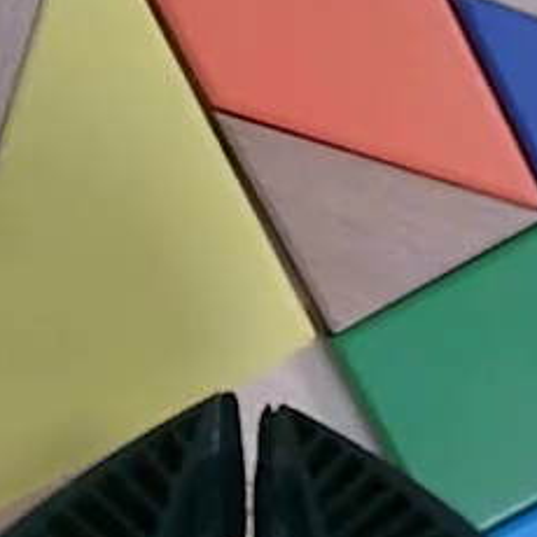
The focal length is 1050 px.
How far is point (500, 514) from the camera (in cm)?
15.5
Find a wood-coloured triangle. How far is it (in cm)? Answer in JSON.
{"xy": [367, 220], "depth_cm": 15.2}
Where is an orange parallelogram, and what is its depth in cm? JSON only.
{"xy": [318, 31], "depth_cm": 15.1}
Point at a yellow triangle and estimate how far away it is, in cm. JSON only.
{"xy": [94, 264], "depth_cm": 15.2}
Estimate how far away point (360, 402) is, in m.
0.156
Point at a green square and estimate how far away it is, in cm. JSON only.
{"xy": [493, 372], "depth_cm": 15.3}
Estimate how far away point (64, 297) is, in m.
0.152
